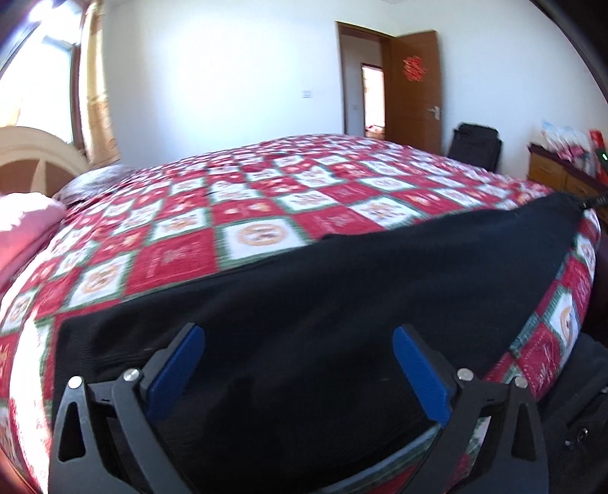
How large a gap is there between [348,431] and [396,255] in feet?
0.463

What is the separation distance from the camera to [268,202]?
1.136 feet

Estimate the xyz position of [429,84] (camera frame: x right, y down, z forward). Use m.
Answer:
(1.481, -1.962, 1.722)

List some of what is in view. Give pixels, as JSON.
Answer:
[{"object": "pink pillow", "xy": [23, 224]}]

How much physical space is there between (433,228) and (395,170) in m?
0.388

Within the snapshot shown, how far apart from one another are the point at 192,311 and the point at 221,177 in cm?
45.9

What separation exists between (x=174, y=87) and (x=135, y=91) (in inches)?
16.37

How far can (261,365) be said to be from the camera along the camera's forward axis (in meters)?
0.115

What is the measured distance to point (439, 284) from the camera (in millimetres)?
155

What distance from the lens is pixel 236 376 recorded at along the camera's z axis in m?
0.109

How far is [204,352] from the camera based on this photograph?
0.119m

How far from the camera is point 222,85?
1.701m

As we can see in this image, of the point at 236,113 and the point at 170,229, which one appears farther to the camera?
the point at 236,113

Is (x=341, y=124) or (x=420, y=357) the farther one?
(x=341, y=124)

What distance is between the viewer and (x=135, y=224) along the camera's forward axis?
1.054 ft

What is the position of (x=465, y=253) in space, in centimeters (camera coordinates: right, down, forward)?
(16.1, -0.6, 18.0)

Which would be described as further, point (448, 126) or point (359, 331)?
point (448, 126)

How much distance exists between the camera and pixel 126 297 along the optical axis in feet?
0.539
